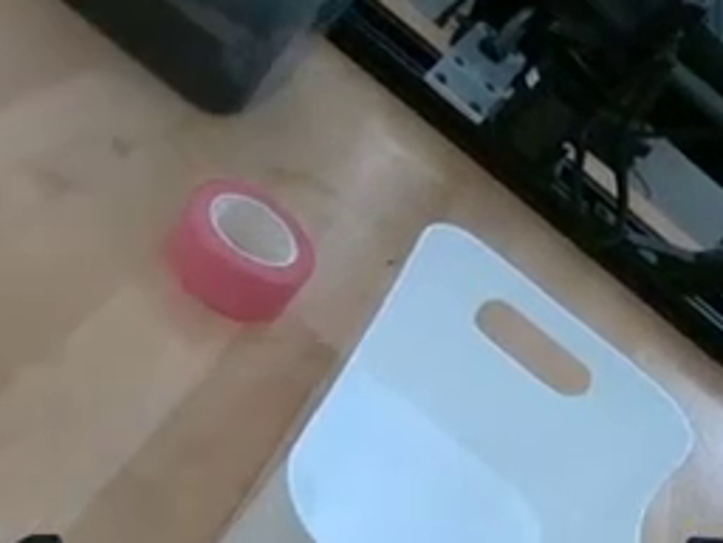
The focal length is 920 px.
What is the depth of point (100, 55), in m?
0.462
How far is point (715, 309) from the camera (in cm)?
64.7
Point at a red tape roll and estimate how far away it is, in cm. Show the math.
Location: (244, 250)
Opposite edges: (184, 212), (294, 291)
Size in pixels = √((294 − 184)² + (291 − 212)²) = 135 px
True size ≈ 5.7 cm
Distance = focal length × true size ÷ size in pixels = 920 × 5.7 ÷ 135 = 38.8 cm
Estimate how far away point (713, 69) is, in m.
0.847
